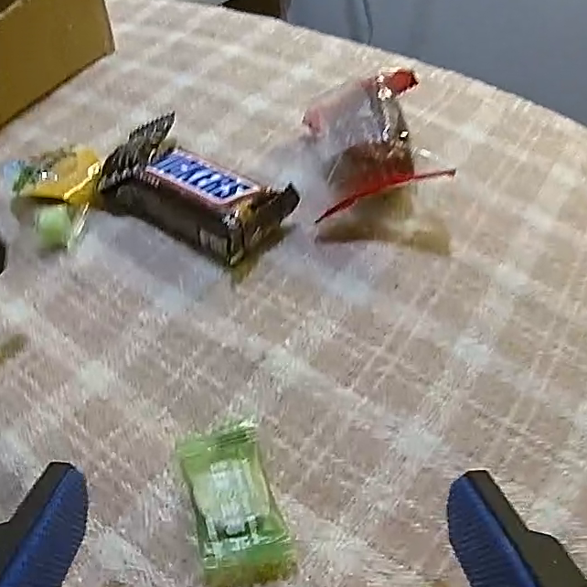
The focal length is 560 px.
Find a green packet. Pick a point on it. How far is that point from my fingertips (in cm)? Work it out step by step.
Where the fingertips would meet: at (267, 482), depth: about 12.9 cm
Green packet: at (246, 542), depth: about 14.1 cm
Ahead = object depth - fingertip depth = 14.1 - 12.9 = 1.2 cm
Right of the fingertips: about -0.5 cm
Down from the fingertips: about 2.0 cm
Straight-line distance = sqrt(ahead^2 + right^2 + down^2) = sqrt(1.2^2 + (-0.5)^2 + 2.0^2) = 2.4 cm
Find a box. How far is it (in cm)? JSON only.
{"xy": [37, 10], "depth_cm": 25.3}
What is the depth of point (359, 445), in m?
0.163
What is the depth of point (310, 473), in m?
0.159
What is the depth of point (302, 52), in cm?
29.6
